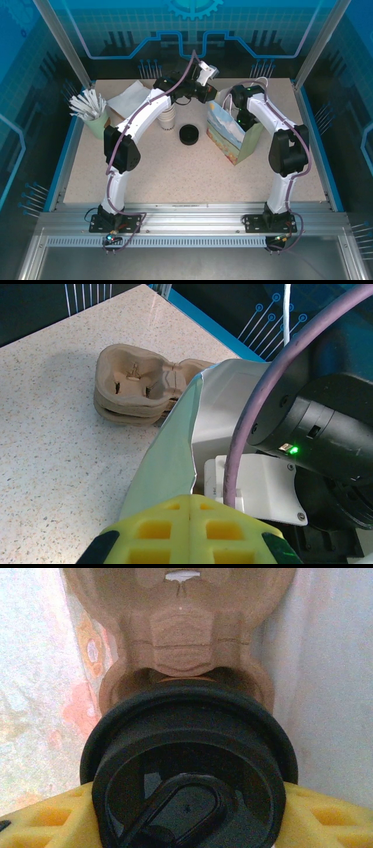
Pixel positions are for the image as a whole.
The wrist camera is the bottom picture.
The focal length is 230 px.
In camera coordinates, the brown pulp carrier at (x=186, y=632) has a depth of 11.4 centimetres.
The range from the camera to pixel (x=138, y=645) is 12.3 centimetres.
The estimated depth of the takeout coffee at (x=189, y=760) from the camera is 7.6 centimetres.
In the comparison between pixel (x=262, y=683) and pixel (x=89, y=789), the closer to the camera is pixel (x=89, y=789).
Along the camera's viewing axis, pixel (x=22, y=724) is 8.7 centimetres out.
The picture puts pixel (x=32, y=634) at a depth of 8.8 centimetres.
